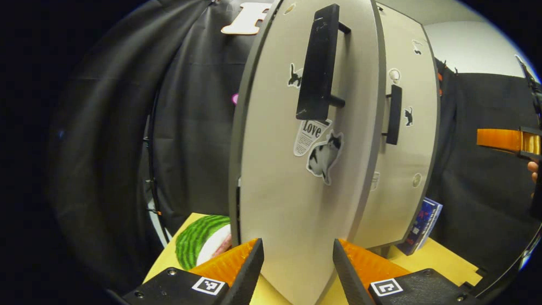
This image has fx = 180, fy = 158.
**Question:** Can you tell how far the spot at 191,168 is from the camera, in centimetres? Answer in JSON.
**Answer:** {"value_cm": 65.7}

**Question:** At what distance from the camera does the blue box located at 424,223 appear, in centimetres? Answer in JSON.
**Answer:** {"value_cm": 34.5}

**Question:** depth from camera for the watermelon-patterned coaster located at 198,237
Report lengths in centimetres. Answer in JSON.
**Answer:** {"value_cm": 37.9}

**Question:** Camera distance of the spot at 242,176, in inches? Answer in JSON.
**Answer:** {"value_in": 12.7}

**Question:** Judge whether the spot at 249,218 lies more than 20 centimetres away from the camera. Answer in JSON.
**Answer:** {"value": true}

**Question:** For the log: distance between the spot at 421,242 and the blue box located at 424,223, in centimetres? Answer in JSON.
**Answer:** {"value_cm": 11.5}

